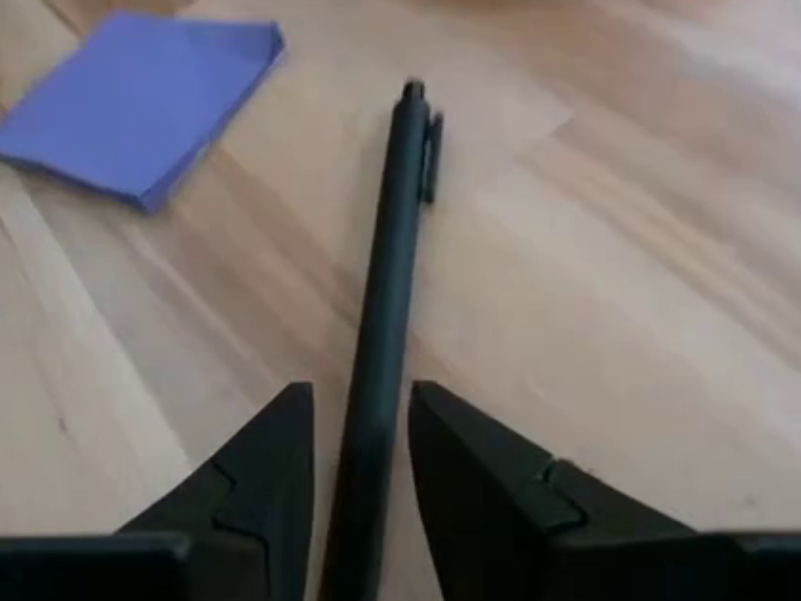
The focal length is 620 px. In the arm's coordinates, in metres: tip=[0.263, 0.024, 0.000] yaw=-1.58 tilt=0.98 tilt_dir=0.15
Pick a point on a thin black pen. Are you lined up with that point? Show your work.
Thin black pen: at (377, 329)
Spot straight below the gripper: (379, 425)
Offset right in the picture ≈ 0.001 m
Offset up in the picture ≈ 0.020 m
Picture right, in the arm's axes = (cos(yaw), sin(yaw)) = (cos(-1.58), sin(-1.58)) = (-0.009, -1.000)
Picture up, in the arm's axes = (-sin(yaw), cos(yaw)) = (1.000, -0.009)
Move = offset right · picture right + offset up · picture up = 0.001 · (-0.009, -1.000) + 0.020 · (1.000, -0.009) = (0.020, -0.001) m
New position = tip + move = (0.263, 0.024) + (0.020, -0.001) = (0.283, 0.023) m
Length of the move = √(0.020² + (-0.001)²) = 0.02002 m
Lined up (within 0.02 m)? 0.02002 ≥ 0.02, so no
